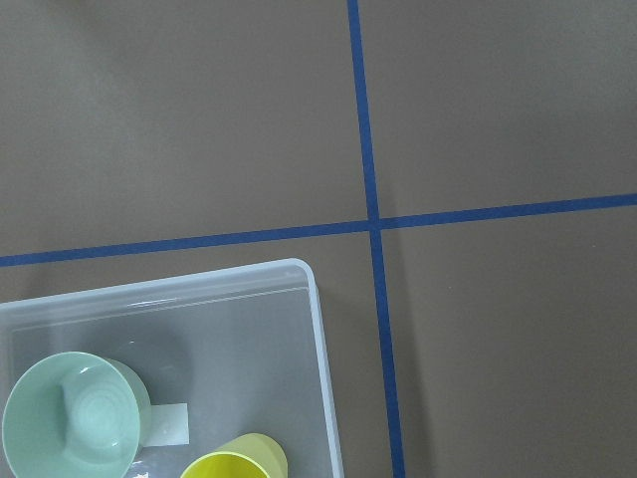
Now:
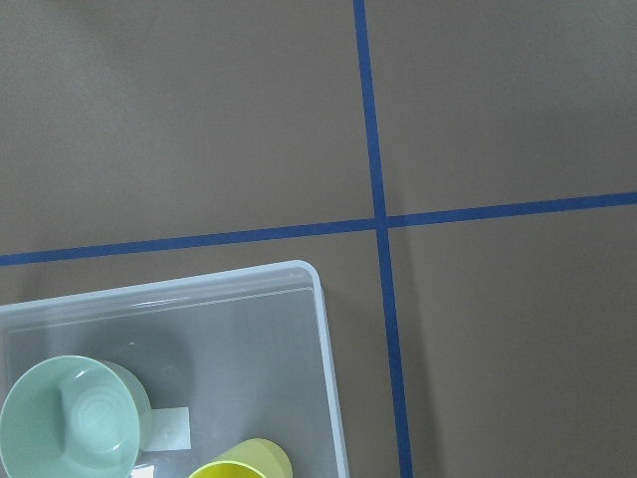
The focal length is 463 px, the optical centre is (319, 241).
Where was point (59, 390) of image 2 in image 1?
[61, 387]
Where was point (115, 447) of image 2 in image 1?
[116, 443]
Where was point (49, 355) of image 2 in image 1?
[51, 352]
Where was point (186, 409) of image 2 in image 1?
[185, 405]
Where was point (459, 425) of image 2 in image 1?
[449, 421]
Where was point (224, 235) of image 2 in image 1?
[223, 236]
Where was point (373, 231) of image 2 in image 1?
[367, 233]
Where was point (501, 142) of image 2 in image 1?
[489, 148]
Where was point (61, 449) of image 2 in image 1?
[62, 444]
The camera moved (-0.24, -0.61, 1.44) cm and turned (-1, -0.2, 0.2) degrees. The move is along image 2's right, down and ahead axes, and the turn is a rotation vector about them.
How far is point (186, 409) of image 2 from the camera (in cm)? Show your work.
Match in image 1: (185, 405)
Lens distortion: small
Corrected for the turn = (185, 405) rotated by (1, 0.2, -0.2) degrees = (188, 396)
Parallax in y = 396 - 409 = -13 px
Pixels from centre = 396 - 241 = 155 px
Depth = (focal length * move down - pixels from centre * move ahead) / parallax = (463 * (-0.61) - 155 * 1.44) / (-13) = (-282.43 - 223.2) / (-13) = -505.63 / (-13) = 38.9 cm
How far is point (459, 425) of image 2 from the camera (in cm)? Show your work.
Match in image 1: (449, 421)
Lens distortion: small
Corrected for the turn = (449, 421) rotated by (1, 0.2, -0.2) degrees = (450, 411)
Parallax in y = 411 - 425 = -14 px
Pixels from centre = 411 - 241 = 170 px
Depth = (focal length * move down - pixels from centre * move ahead) / parallax = (463 * (-0.61) - 170 * 1.44) / (-14) = (-282.43 - 244.8) / (-14) = -527.23 / (-14) = 37.7 cm
